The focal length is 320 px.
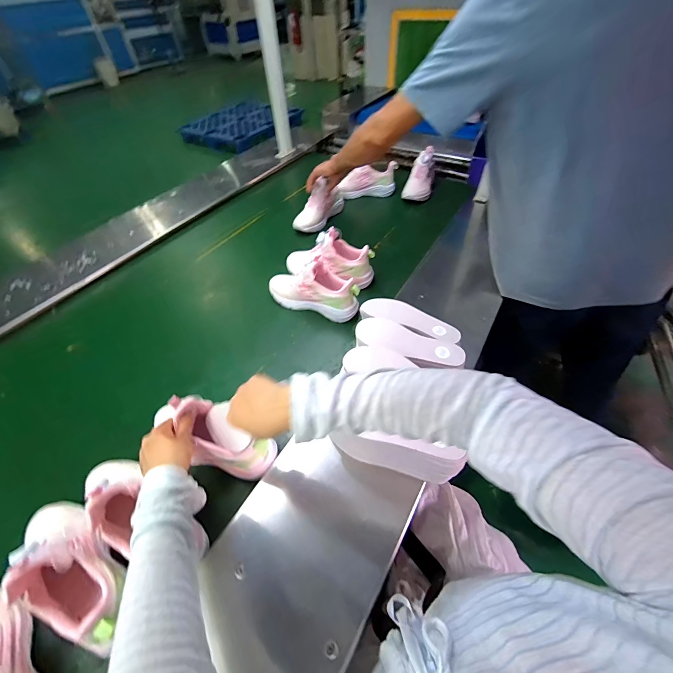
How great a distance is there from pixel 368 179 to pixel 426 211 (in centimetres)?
24.1

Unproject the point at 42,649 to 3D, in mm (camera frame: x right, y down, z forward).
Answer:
(-399, 425, 439)

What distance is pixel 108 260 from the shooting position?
97.5 cm

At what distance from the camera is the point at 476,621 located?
26.3 cm

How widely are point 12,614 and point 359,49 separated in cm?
251.1

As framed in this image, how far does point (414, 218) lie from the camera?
1.140 m

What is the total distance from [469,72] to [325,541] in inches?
35.69

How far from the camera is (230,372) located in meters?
0.743

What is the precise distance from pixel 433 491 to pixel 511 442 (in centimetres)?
45.4

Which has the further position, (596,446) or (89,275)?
(89,275)

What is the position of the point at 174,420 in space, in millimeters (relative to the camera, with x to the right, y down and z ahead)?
(-253, 131, 504)

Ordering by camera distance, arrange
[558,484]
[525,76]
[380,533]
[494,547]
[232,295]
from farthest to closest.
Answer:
1. [232,295]
2. [380,533]
3. [494,547]
4. [525,76]
5. [558,484]

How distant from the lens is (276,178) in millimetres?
1460

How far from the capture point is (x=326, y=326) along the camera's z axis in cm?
80.1

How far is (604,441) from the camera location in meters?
0.244

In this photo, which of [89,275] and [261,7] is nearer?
[89,275]

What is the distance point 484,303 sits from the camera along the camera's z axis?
0.825m

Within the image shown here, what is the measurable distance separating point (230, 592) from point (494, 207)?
912mm

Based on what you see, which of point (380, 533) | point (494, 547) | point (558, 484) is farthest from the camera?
point (380, 533)

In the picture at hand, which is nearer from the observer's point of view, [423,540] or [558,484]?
[558,484]

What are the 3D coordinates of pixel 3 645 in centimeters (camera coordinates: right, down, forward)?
(-42.4, 39.4, 41.2)

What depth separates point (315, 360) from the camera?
738mm

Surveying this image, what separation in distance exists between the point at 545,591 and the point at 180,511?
395 millimetres
